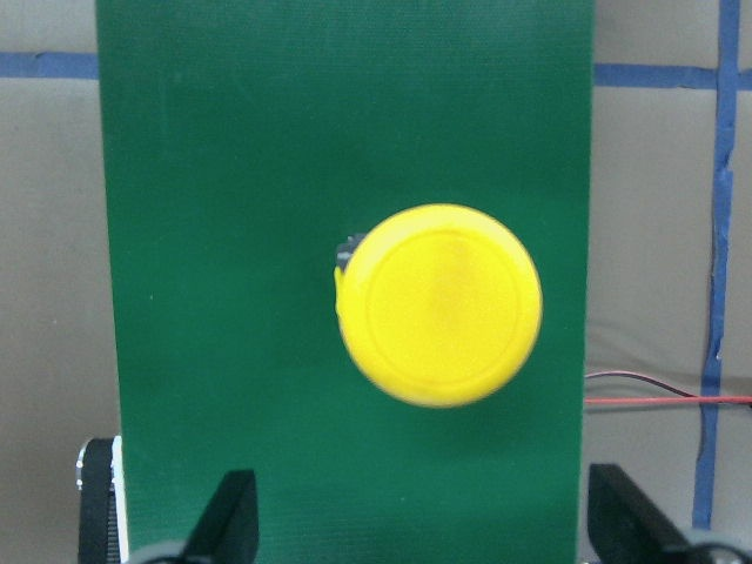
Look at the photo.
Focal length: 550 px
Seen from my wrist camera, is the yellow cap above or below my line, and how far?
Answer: Up 0.054 meters.
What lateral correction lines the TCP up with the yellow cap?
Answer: Right 0.003 meters.
